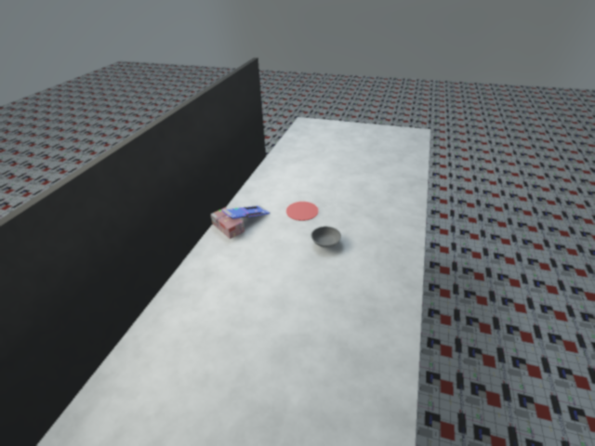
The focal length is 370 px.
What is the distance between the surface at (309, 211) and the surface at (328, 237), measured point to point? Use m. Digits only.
0.132
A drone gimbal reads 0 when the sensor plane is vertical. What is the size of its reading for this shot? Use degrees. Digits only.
37
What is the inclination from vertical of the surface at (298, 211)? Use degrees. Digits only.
90
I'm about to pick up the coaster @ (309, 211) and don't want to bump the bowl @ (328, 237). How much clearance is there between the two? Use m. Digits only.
0.073
